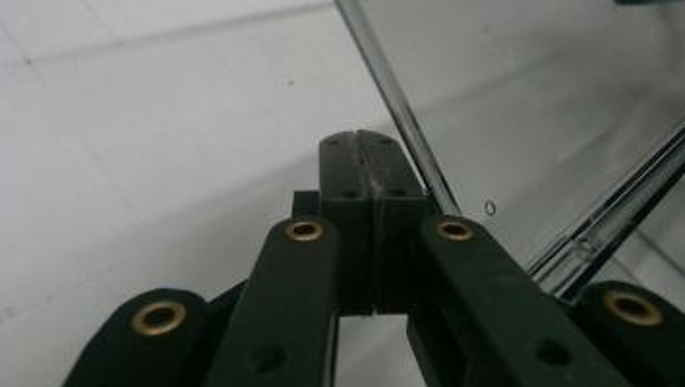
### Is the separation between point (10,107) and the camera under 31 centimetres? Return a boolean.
True

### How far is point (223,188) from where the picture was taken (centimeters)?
13.5

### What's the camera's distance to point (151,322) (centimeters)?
6.2

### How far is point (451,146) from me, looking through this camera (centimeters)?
18.1

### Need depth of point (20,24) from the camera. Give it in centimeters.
15.0

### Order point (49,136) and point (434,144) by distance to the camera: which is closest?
point (49,136)

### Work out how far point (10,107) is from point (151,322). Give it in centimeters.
11.1

